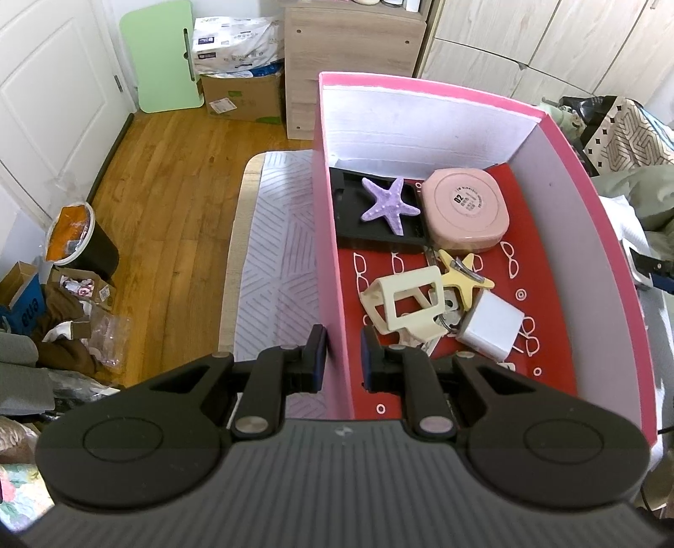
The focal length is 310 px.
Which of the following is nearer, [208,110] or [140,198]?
[140,198]

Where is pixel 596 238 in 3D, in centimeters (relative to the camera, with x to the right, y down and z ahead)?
(18.9, -1.8, 17.8)

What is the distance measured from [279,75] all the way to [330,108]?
105.5 centimetres

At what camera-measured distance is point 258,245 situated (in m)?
0.236

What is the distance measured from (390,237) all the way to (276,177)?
0.114m

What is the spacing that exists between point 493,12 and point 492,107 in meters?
0.844

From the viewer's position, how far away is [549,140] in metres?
0.216

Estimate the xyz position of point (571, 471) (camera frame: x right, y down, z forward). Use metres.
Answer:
(0.043, 0.040, 0.037)

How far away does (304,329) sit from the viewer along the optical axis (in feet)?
0.683

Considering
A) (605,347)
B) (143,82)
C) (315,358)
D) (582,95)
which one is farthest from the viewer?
(143,82)

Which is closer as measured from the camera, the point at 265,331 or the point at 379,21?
the point at 265,331

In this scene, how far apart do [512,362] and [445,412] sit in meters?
0.184

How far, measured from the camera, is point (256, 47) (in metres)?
0.930

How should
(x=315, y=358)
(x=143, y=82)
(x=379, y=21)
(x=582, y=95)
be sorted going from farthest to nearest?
(x=143, y=82)
(x=582, y=95)
(x=379, y=21)
(x=315, y=358)

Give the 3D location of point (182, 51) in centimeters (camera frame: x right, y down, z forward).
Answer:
(-69.2, -90.9, 99.3)

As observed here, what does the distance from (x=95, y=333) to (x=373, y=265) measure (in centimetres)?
97.8

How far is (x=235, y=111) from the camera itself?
3.880ft

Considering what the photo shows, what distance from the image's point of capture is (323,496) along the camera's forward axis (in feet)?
0.138

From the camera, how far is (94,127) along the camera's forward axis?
946 mm

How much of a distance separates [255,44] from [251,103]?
0.925 ft

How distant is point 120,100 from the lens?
3.556ft

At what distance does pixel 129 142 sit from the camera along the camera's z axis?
1.158 m

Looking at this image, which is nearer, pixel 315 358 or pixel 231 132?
pixel 315 358
